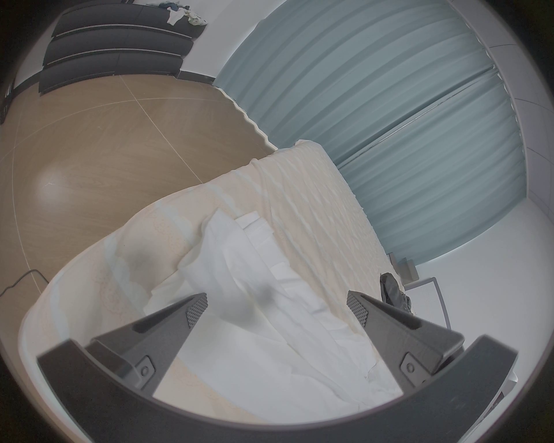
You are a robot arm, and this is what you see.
Of the surface at (406, 266) and the surface at (179, 219), is the latter farther from the camera? Answer: No.
whether the surface at (373, 293) is farther from the viewer than the surface at (213, 289) Answer: Yes.
Figure out whether the surface at (364, 94) or the surface at (404, 253) is nearer the camera. Answer: It's the surface at (364, 94).
Work out how far the surface at (179, 219) is from the surface at (404, 253). Round it. Answer: I get 232 cm.
does the surface at (378, 148) sit further than 50 cm away from the lens Answer: Yes.
